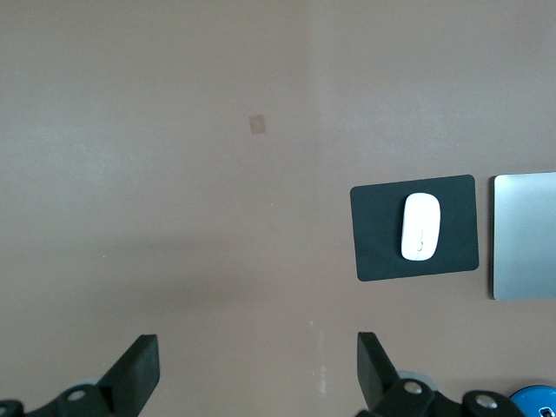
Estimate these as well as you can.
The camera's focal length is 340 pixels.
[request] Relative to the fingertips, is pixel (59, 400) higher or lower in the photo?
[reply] Lower.
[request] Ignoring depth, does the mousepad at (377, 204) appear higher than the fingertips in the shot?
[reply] Yes.
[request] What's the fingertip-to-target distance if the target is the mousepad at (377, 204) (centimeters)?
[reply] 44 cm.
